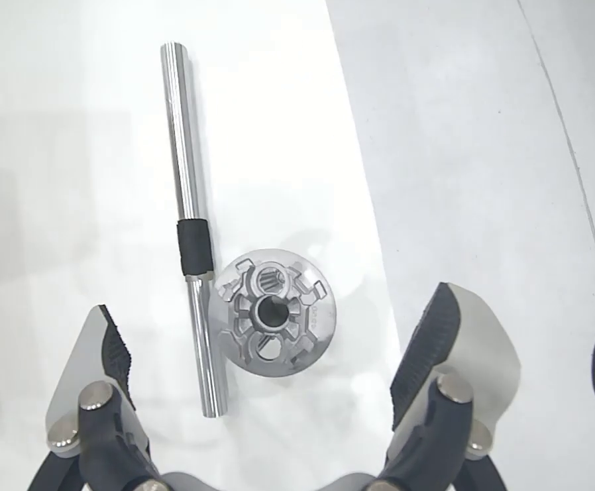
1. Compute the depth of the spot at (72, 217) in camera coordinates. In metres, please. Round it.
0.22
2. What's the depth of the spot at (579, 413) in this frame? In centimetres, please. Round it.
66
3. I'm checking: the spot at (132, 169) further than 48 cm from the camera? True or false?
false
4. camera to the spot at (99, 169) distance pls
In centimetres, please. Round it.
21
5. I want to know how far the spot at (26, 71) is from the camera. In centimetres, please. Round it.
22
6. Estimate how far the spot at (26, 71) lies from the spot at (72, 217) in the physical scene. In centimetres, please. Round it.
12
